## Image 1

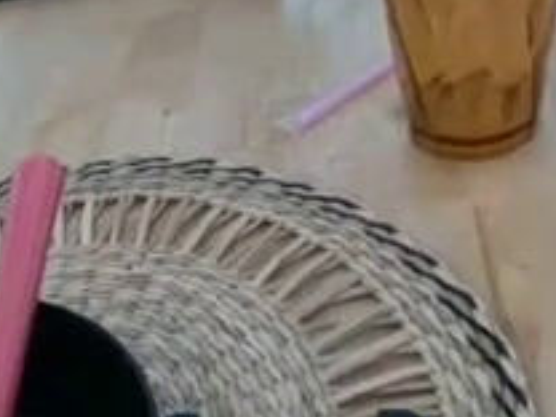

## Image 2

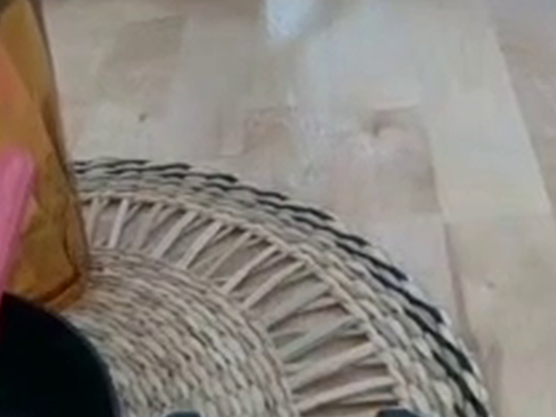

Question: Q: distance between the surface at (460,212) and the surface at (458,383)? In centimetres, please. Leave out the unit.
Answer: 10.5

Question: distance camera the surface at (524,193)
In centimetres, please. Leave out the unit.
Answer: 40.4

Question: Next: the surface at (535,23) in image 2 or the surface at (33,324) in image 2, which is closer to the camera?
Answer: surface at (33,324) in image 2

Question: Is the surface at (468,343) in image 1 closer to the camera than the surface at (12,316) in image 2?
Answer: no

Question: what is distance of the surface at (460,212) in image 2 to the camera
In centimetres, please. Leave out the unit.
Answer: 39.8

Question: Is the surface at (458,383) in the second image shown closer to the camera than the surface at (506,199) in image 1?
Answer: yes

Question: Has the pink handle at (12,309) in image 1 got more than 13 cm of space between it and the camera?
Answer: yes

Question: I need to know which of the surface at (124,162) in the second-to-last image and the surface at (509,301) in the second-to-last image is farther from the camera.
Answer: surface at (124,162) in the second-to-last image

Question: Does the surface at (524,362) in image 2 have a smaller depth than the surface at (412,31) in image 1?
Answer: yes

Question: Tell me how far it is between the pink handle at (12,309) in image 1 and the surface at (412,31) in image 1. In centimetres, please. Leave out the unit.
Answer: 21.3

